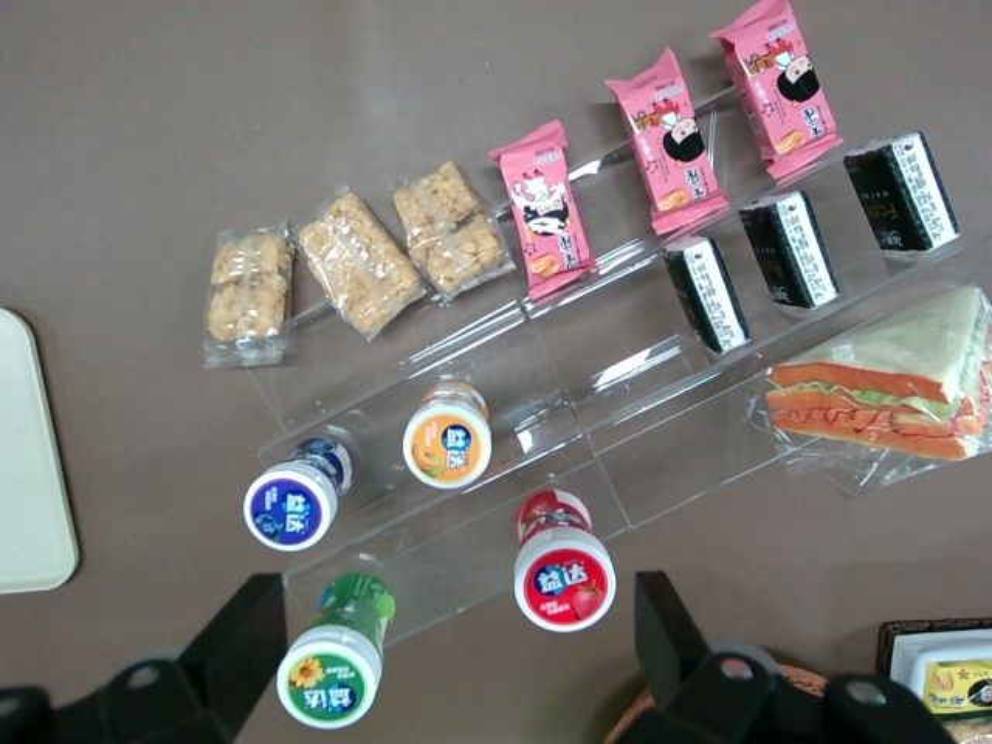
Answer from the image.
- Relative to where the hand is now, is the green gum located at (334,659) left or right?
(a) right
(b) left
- (b) left
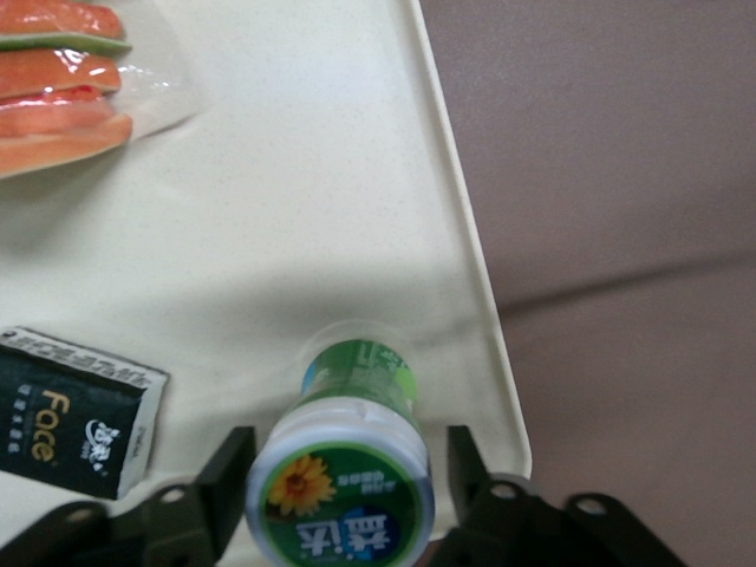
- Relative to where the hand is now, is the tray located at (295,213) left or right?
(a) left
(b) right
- (a) left
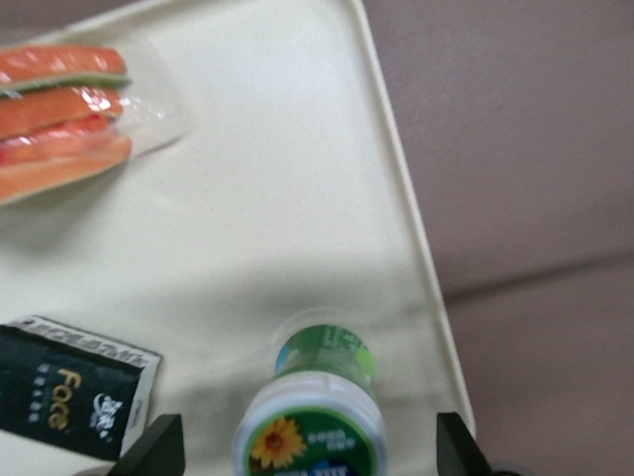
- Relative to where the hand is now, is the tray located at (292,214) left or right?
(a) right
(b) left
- (b) left
